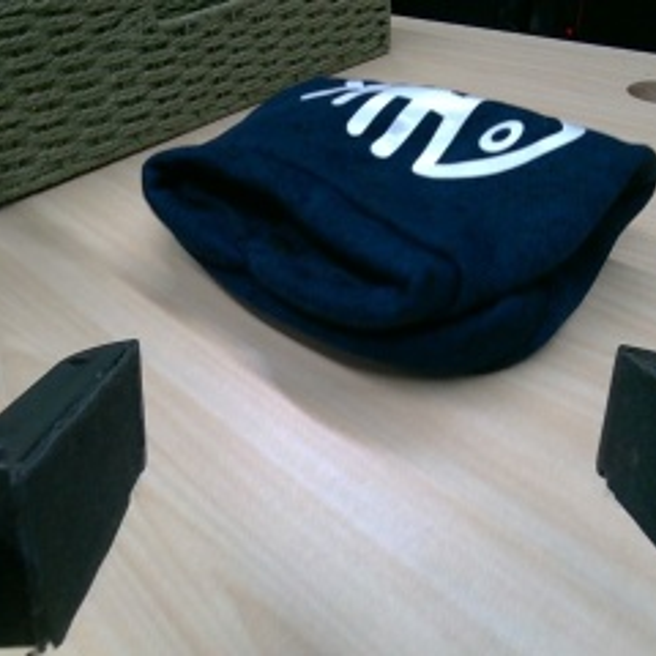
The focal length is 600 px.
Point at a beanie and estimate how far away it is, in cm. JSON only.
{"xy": [405, 217], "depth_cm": 23.5}
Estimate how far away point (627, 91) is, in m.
0.432
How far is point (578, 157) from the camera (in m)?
0.236
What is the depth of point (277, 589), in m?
0.168
